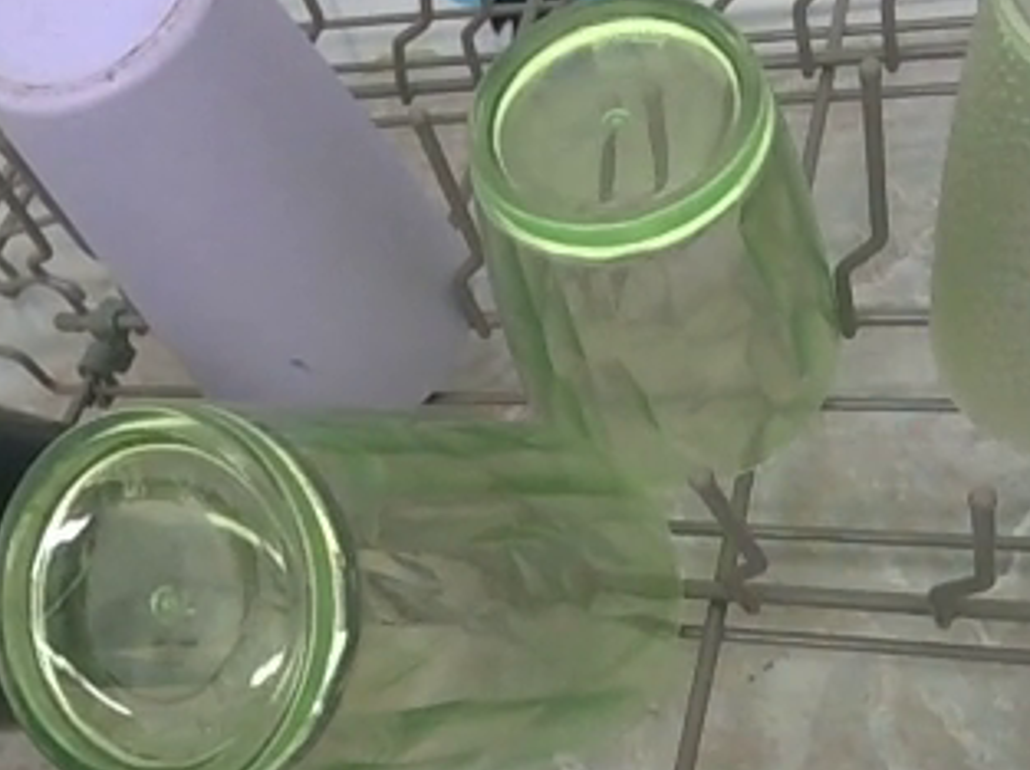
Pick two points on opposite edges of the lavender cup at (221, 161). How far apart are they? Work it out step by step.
Real size ≈ 6.8 cm
Endpoints: (99, 257), (333, 75)
Apparent size = √((333 − 99)² + (257 − 75)²) = 296 px
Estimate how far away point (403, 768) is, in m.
0.218
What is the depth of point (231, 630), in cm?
18.8
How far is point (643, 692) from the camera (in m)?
0.308
